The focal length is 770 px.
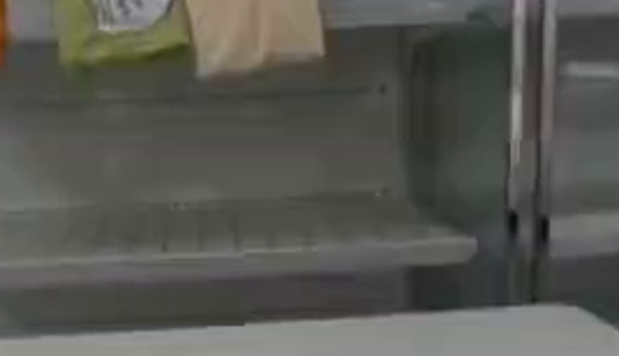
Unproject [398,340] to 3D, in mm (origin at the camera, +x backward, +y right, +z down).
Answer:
(-585, 67, 125)

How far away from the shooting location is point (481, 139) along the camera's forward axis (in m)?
1.183

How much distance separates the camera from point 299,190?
1.520m

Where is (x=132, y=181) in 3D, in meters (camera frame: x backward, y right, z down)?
(-1.478, -0.346, 0.008)

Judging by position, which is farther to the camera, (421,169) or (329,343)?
(421,169)

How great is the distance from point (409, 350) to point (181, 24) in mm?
674

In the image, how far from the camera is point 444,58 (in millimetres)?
1353

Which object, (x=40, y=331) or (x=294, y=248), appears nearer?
(x=294, y=248)

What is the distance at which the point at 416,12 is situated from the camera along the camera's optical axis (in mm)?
1159

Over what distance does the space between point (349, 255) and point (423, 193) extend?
1.198 feet

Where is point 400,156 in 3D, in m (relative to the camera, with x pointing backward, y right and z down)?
(-1.530, 0.176, -0.040)

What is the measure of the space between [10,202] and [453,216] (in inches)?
32.91

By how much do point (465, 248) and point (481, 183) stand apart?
0.102m

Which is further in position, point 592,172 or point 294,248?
point 592,172

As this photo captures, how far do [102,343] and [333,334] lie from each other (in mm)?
184

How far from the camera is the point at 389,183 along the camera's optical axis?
60.42 inches

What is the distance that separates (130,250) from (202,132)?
0.389 meters

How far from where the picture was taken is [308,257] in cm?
114.8

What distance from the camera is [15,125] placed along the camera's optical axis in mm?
1438

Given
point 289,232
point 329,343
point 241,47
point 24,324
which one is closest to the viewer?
point 329,343

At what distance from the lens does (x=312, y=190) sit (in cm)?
152.3

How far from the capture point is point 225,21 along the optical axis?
1100 millimetres

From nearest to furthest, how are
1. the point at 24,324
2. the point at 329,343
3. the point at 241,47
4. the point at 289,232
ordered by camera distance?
1. the point at 329,343
2. the point at 241,47
3. the point at 289,232
4. the point at 24,324
